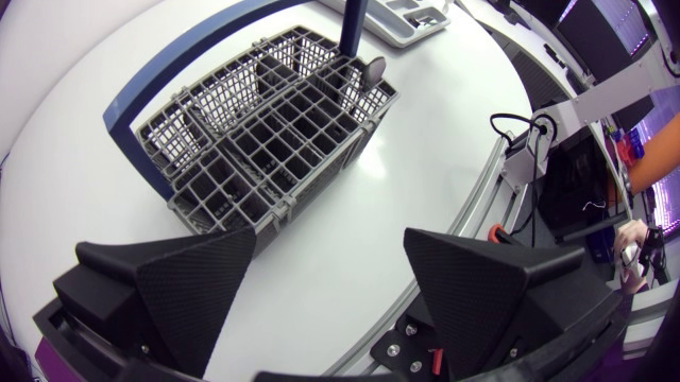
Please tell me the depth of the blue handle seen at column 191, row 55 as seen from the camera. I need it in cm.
9.2 cm.
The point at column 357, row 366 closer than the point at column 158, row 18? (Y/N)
Y.
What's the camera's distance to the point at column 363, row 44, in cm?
42.4 cm.
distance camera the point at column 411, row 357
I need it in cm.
19.2 cm.
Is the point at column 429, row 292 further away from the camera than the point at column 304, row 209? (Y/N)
N.
